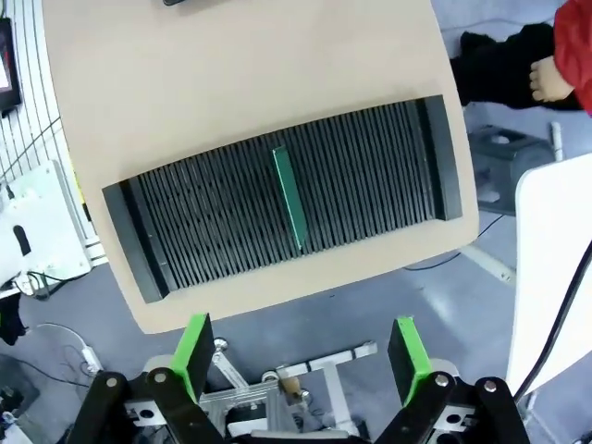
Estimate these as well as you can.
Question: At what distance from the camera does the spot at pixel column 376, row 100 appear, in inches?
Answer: 17.3 inches

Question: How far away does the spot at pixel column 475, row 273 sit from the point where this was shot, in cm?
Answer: 156.3 centimetres

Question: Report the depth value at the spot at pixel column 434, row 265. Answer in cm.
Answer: 152.6 centimetres

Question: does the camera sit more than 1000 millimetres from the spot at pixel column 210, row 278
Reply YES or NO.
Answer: NO

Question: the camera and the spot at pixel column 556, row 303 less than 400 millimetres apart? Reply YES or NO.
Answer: NO

